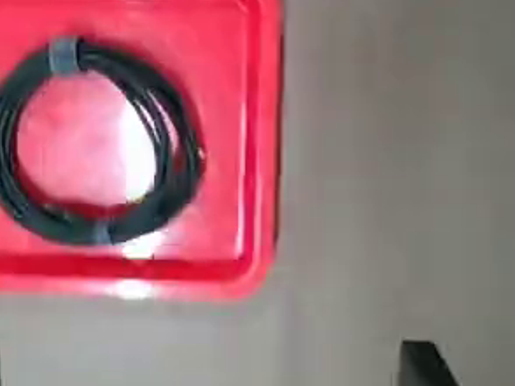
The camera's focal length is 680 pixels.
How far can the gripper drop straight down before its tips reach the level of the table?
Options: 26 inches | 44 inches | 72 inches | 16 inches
16 inches
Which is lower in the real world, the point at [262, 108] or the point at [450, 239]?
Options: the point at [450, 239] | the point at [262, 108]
the point at [450, 239]
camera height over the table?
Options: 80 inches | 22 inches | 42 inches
22 inches
